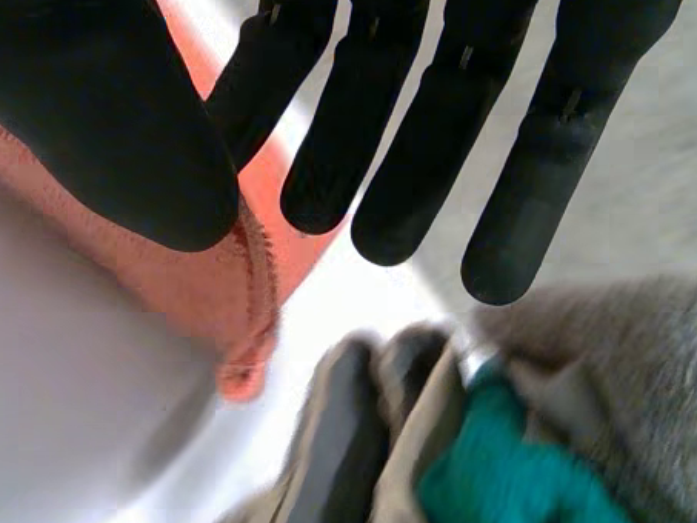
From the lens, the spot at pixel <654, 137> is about 51.9 cm away.
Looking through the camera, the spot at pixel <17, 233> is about 20.2 cm away.
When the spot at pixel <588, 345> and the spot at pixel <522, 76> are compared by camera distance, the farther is the spot at pixel <522, 76>.
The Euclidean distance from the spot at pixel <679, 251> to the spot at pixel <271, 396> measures 41.5 cm.
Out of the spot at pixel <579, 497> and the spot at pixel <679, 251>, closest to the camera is the spot at pixel <579, 497>.
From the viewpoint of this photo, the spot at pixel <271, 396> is 28.0 cm away.
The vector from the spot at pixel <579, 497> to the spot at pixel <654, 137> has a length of 42.8 cm.
